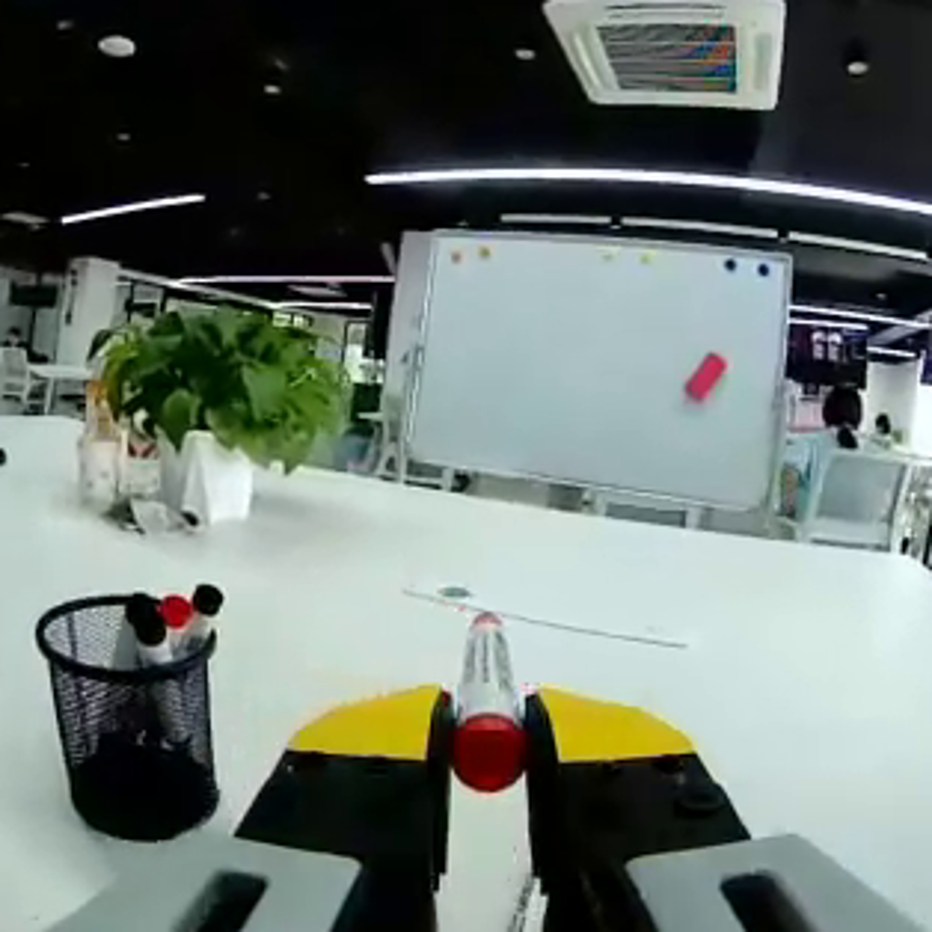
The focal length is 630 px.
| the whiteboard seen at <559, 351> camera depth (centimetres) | 146.9 |
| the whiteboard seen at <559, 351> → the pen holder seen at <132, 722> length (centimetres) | 133.5 |
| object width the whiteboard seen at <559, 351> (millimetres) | 584 |
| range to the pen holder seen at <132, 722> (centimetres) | 21.4 |
